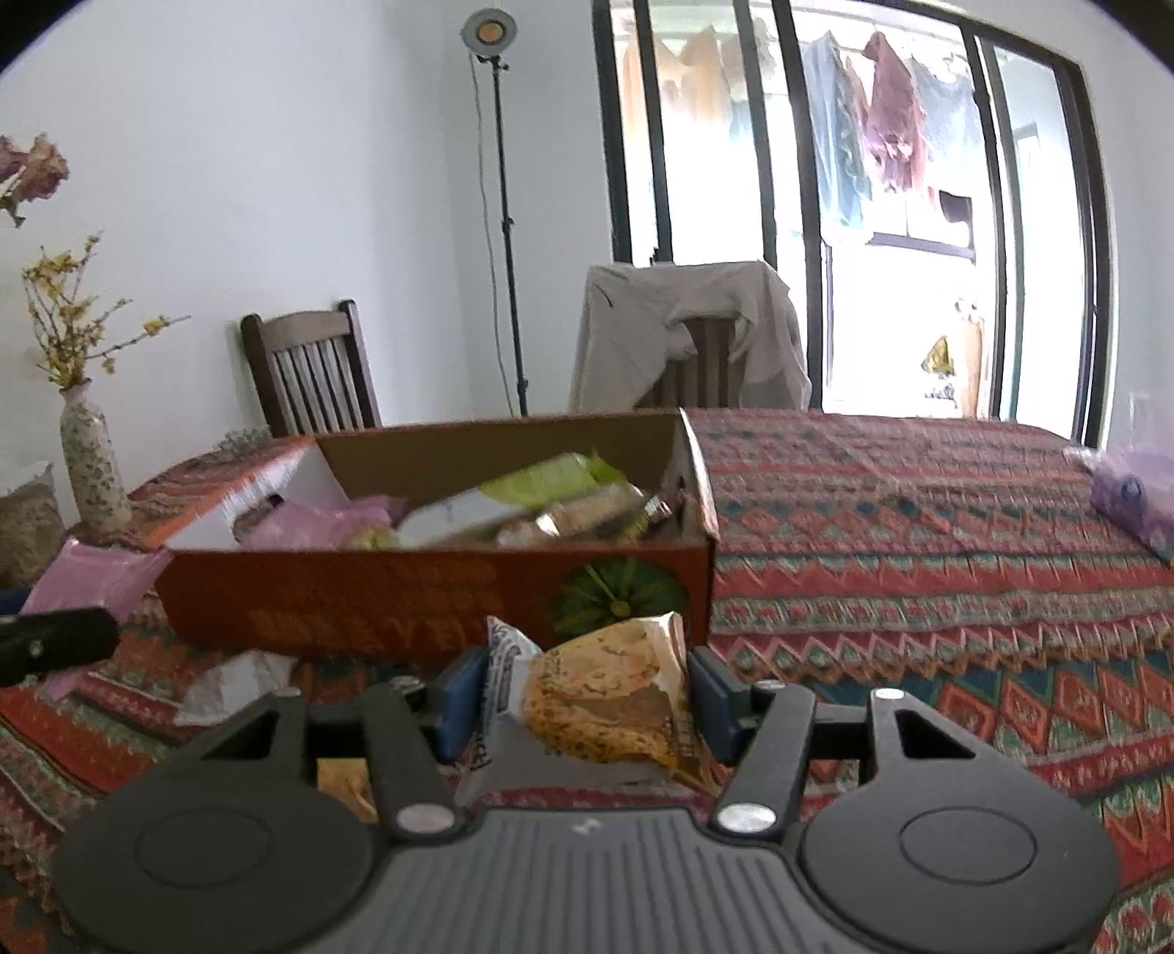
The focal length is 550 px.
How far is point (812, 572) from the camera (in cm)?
31.6
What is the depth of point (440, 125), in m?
1.579
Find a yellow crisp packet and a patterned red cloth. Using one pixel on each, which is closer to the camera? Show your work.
Yellow crisp packet: pixel (605, 697), depth ≈ 11.6 cm
Patterned red cloth: pixel (943, 561), depth ≈ 31.0 cm
Comparison: 11.6 < 31.0
Closer: yellow crisp packet
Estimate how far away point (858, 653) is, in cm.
24.3
